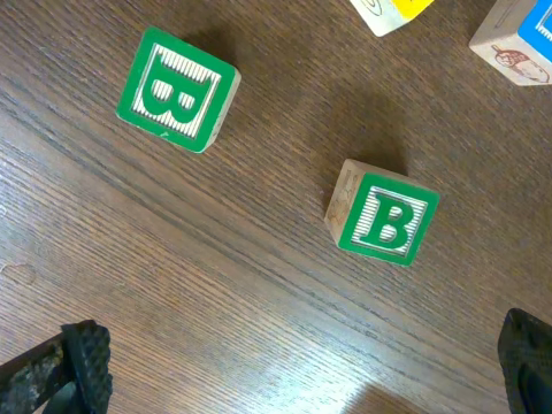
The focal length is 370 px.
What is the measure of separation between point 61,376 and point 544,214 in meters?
0.19

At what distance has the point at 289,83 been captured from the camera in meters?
0.15

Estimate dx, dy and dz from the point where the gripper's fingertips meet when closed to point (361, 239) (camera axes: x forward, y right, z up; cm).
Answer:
(4.0, 2.8, 2.2)

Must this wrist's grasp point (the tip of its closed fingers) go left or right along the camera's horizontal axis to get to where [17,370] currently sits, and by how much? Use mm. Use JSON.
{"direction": "left", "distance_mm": 49}

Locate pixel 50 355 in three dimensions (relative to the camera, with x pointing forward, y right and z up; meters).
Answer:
(0.074, -0.044, -0.029)

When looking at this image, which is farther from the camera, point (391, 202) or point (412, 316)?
point (412, 316)

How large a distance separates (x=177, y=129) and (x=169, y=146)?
0.03 metres

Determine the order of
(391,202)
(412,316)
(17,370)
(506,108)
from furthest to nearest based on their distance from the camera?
(412,316), (506,108), (391,202), (17,370)

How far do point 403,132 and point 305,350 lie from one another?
11.2 cm

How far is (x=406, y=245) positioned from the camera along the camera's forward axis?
136 mm

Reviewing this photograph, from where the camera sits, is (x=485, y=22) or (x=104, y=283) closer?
(x=485, y=22)

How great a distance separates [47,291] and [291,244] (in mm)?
110

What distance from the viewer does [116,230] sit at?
0.533 ft

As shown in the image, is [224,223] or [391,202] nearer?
[391,202]

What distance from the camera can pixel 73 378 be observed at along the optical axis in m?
0.08

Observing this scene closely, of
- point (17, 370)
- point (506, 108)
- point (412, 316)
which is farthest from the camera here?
point (412, 316)

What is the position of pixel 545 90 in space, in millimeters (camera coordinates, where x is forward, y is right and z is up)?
(152, 114, 49)

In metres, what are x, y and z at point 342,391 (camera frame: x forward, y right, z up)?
(0.190, 0.034, -0.095)

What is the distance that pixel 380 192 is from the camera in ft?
0.43

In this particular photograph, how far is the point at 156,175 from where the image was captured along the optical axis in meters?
0.16

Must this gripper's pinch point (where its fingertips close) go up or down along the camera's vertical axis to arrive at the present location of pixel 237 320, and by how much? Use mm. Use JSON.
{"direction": "down", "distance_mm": 19}

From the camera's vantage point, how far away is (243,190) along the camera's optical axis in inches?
6.28

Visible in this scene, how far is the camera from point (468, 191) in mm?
163

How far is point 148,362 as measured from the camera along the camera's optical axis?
181 mm

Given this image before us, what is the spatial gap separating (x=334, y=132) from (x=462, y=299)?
10.4 cm

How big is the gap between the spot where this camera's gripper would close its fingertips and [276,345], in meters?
0.09
